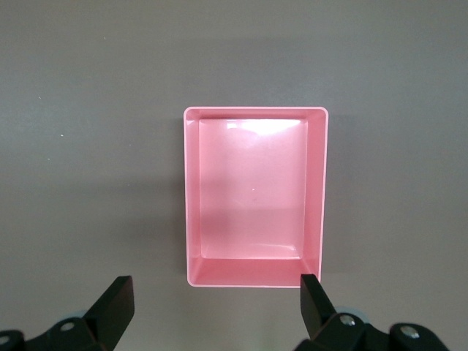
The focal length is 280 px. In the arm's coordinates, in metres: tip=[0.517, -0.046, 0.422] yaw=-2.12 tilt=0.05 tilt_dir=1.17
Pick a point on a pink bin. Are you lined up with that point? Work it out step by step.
Pink bin: pixel (191, 197)
Going straight down, the gripper lands at: (237, 180)
Error right in the image ≈ -0.084 m
Error up in the image ≈ -0.021 m
Image right, in the arm's axes = (cos(yaw), sin(yaw)) = (cos(-2.12), sin(-2.12)) = (-0.522, -0.853)
Image up, in the arm's axes = (-sin(yaw), cos(yaw)) = (0.853, -0.522)
Move = error right · image right + error up · image up = -0.084 · (-0.522, -0.853) + (-0.021) · (0.853, -0.522) = (0.026, 0.083) m
Goal = tip + move = (0.517, -0.046) + (0.026, 0.083) = (0.543, 0.037) m
Length of the move = √(0.026² + 0.083²) = 0.087 m
Lined up (within 0.02 m)? 0.087 ≥ 0.02, so no
